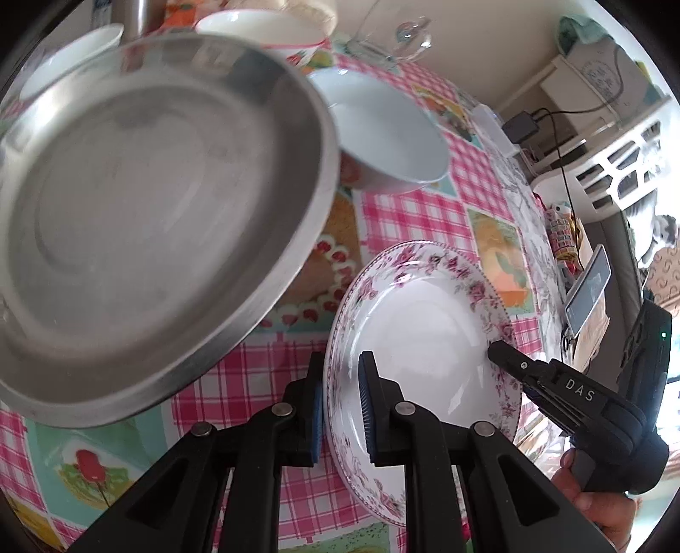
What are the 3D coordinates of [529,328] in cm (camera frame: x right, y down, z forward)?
(22.3, 4.2, 24.5)

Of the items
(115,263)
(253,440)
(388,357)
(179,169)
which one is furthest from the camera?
(388,357)

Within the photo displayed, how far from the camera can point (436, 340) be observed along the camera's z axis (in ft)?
0.551

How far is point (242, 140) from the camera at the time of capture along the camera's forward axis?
0.123 metres

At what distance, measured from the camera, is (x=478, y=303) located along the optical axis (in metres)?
0.184

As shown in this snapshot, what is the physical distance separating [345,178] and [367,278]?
0.061 metres

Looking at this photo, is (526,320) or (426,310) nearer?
(426,310)

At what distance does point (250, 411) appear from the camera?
0.119 metres

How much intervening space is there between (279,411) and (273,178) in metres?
0.105

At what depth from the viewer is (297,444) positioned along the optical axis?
0.067m

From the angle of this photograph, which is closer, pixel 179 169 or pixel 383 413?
pixel 383 413

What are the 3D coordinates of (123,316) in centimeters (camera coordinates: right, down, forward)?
(-9.0, 1.0, 8.1)

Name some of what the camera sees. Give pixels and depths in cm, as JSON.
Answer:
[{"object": "large steel plate", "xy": [140, 238], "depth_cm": 9.0}, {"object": "white bowl", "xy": [382, 132], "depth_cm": 17.7}]

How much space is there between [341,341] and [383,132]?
0.539ft

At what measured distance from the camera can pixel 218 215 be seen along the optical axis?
0.363 ft

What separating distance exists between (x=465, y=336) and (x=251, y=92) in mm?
225

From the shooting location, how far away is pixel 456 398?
0.547 ft

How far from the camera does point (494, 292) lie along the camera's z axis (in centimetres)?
17.9
